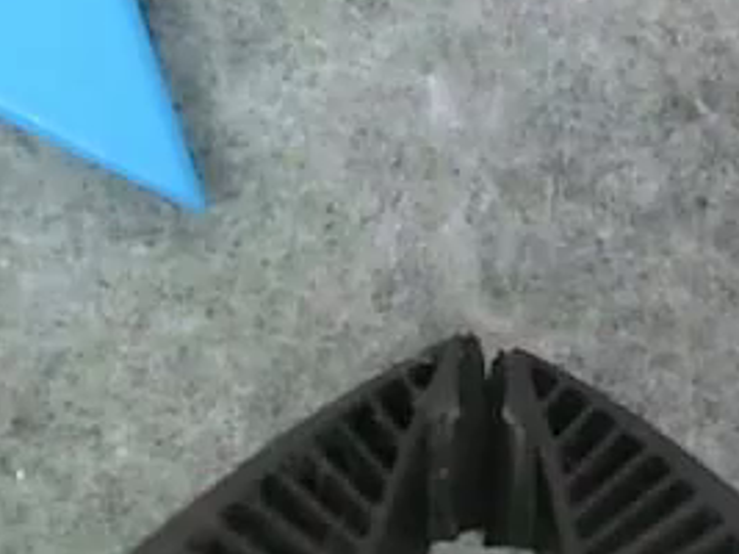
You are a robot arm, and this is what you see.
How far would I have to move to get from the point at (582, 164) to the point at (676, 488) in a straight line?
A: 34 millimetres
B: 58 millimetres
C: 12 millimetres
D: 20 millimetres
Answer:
B
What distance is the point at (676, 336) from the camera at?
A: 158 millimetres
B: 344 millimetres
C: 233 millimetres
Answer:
A
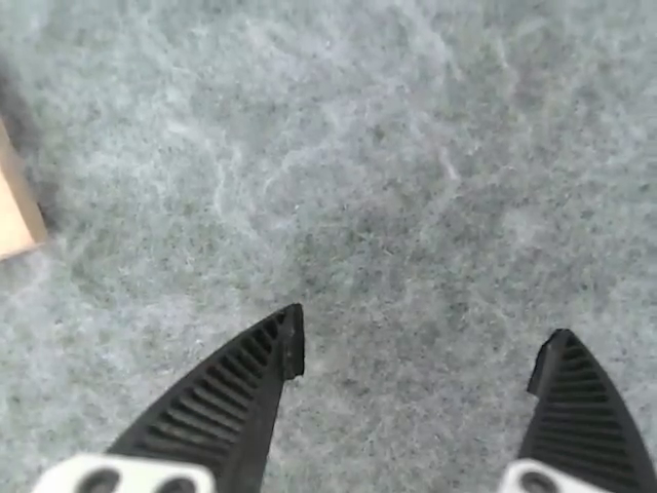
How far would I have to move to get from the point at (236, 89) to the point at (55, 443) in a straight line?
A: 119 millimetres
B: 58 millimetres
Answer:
A
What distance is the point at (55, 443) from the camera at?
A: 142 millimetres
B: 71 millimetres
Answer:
A
